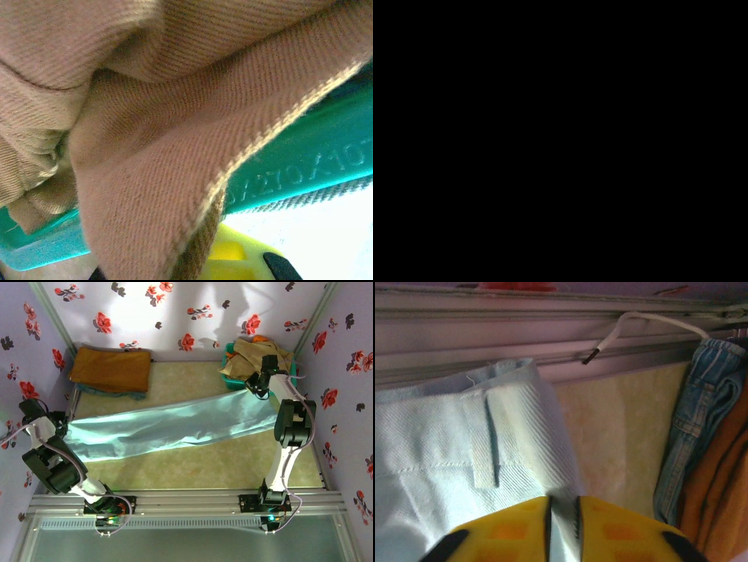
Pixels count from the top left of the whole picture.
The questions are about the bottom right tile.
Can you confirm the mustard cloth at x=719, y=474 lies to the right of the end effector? yes
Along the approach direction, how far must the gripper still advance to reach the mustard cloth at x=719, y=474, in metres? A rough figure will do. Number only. 0.13
